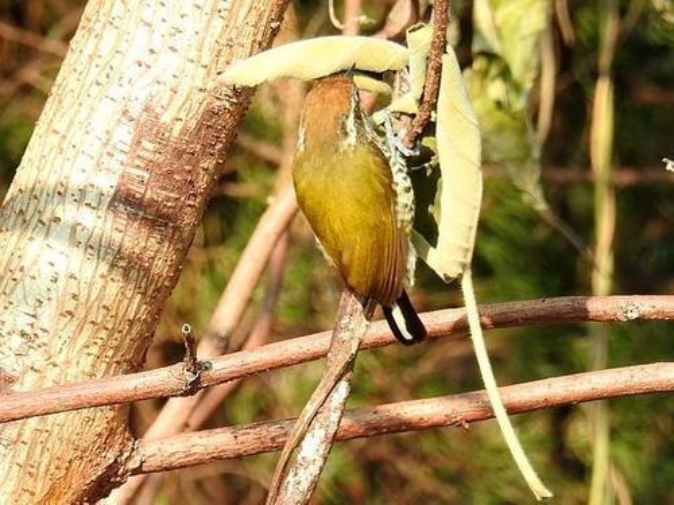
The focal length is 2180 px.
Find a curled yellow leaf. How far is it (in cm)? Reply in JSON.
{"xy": [317, 59], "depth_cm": 72.1}
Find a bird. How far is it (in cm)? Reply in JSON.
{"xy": [357, 202], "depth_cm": 74.5}
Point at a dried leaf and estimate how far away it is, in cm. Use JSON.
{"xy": [453, 178], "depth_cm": 69.8}
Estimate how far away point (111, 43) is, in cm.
78.1
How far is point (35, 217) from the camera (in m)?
0.785
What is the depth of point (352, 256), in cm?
74.3
